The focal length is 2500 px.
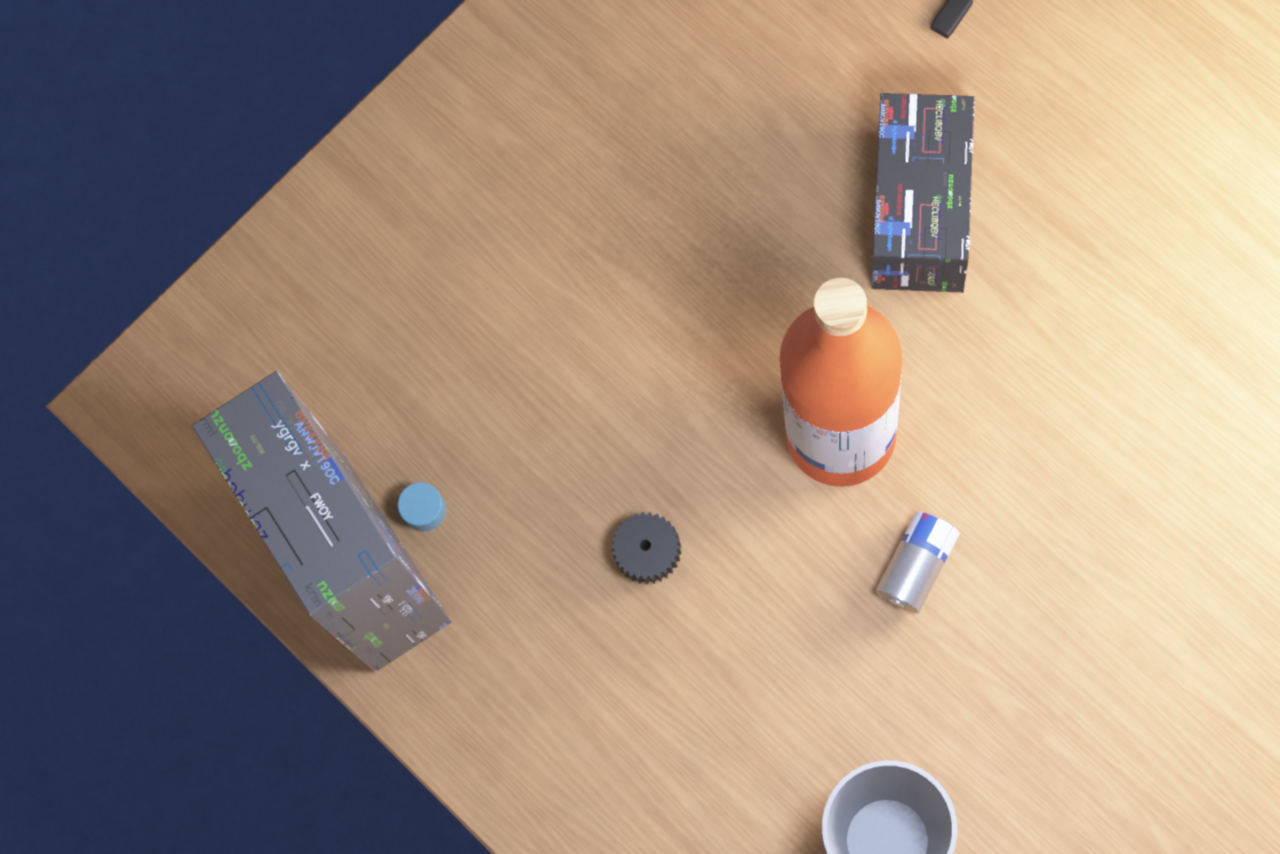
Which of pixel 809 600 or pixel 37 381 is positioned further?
pixel 37 381

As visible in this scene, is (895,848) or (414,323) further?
(414,323)

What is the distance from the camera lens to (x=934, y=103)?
1704mm

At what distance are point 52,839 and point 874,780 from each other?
3.790ft

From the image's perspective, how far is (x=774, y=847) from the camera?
1660 millimetres

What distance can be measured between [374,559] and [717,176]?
1.432 feet

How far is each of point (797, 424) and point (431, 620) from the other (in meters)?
0.284

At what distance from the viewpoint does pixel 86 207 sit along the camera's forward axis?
8.693 ft

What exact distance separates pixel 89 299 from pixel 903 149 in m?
1.196

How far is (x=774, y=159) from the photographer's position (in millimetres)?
1782

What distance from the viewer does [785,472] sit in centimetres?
172.4

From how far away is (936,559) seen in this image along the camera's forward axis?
167.1 centimetres

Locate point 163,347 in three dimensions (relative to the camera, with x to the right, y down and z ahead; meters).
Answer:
(-0.340, -0.057, 1.783)

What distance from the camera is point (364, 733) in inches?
97.78

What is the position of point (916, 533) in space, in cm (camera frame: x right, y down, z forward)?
(18.5, 7.1, 167.4)

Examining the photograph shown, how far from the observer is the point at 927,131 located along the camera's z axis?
1700 mm
